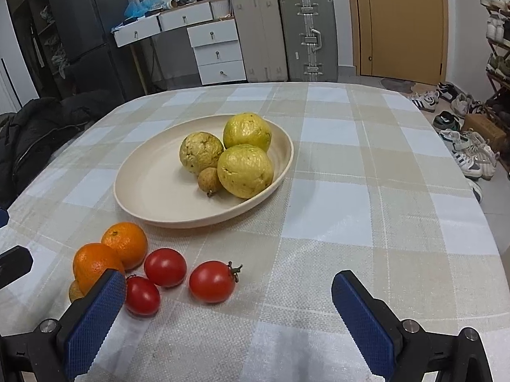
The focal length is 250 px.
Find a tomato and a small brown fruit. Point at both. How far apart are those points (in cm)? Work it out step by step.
Tomato: at (164, 267), depth: about 16.5 cm
Small brown fruit: at (209, 184), depth: about 23.1 cm
Gap across the image: about 6.7 cm
Depth gap = 23.1 - 16.5 = 6.6 cm
Total distance = sqrt(gap across the image^2 + depth gap^2) = sqrt(6.7^2 + 6.6^2) = 9.4 cm
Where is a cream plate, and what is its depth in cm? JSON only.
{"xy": [155, 189], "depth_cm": 27.0}
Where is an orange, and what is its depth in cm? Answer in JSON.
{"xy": [94, 257], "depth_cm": 14.8}
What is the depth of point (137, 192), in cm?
27.1
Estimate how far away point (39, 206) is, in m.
0.311
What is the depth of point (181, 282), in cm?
18.1
